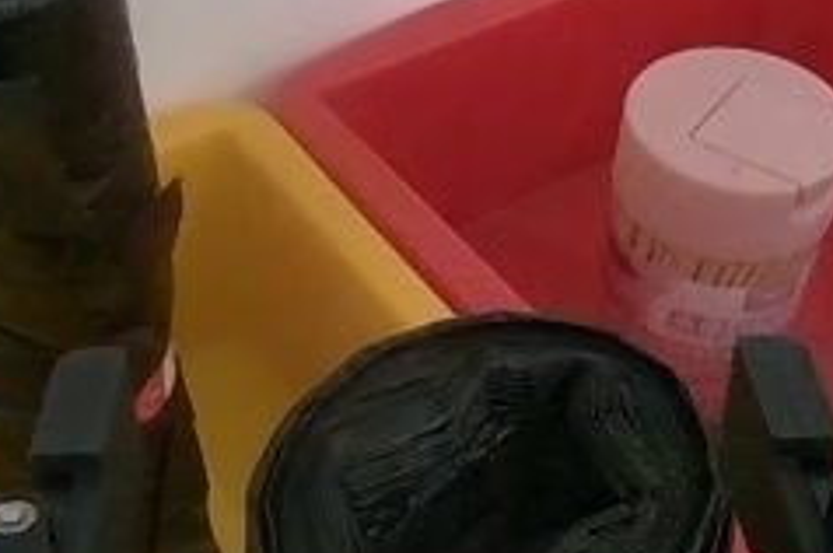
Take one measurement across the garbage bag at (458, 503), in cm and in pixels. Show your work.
Physical size ≈ 4.5 cm
Endpoints: (250, 509), (719, 497)
Size in the image = √((719 − 250)² + (509 − 497)²) = 469 px
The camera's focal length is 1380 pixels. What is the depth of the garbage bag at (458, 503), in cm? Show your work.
Depth = focal length × physical size / size in the image = 1380 × 4.5 / 469 = 13.2 cm
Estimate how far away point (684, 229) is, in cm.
30.4
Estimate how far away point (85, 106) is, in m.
0.199
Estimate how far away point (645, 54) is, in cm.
39.3
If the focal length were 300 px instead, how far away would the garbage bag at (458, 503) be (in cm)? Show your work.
Depth = focal length × physical size / size in the image = 300 × 4.5 / 469 = 2.9 cm
